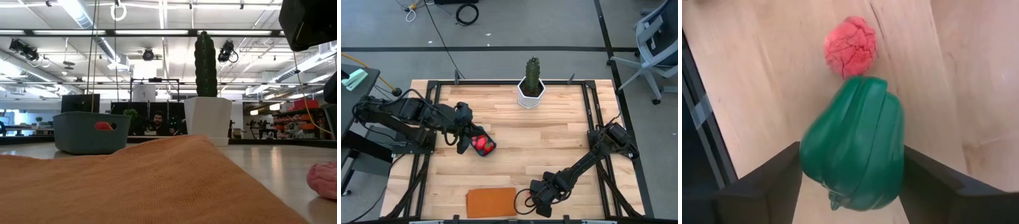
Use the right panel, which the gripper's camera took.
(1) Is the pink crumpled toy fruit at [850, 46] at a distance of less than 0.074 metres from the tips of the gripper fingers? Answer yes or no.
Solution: yes
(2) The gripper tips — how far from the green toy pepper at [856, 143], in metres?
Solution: 0.03
